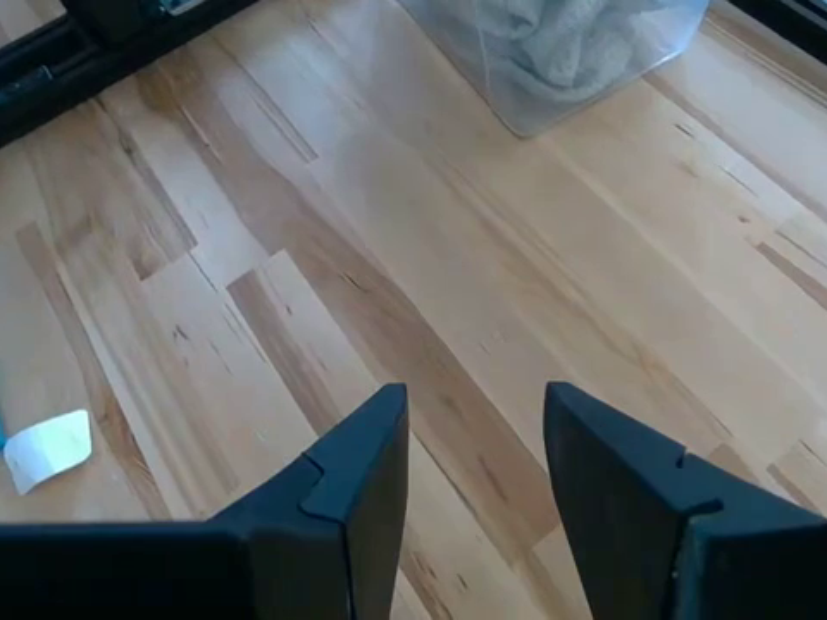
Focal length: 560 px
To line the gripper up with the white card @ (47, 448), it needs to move 23.2 centimeters left.
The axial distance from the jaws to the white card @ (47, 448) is 17.2 centimeters.
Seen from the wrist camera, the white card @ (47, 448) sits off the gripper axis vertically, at 12.9 centimeters down.
